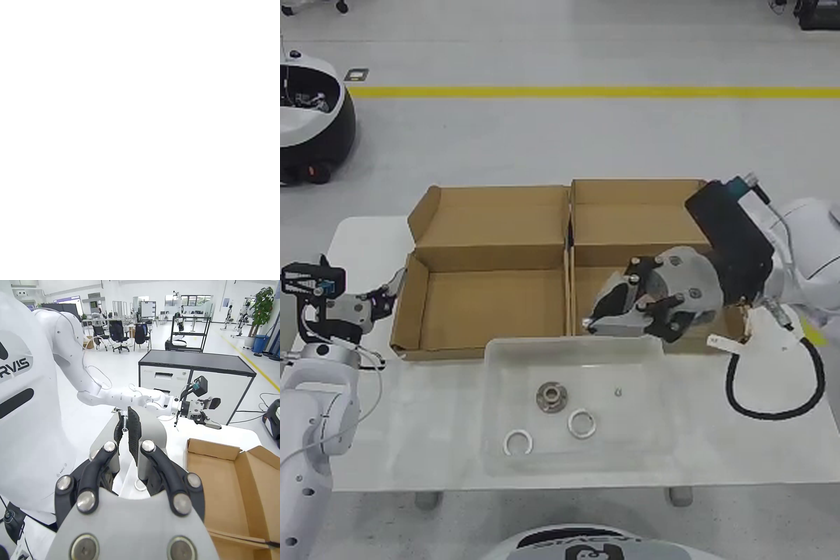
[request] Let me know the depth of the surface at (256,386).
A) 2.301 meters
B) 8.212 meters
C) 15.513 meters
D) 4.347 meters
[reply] A) 2.301 meters
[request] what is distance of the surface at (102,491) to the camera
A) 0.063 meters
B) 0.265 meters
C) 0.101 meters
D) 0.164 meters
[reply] A) 0.063 meters
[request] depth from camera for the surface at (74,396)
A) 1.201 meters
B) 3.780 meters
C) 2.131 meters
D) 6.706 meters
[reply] C) 2.131 meters
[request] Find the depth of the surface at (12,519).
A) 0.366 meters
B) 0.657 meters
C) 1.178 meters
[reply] B) 0.657 meters
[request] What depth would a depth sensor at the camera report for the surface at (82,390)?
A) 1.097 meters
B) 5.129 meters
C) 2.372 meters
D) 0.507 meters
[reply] D) 0.507 meters
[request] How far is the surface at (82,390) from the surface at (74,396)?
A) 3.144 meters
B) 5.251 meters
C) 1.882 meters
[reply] C) 1.882 meters
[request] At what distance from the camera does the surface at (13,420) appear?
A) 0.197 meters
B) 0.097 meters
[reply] A) 0.197 meters
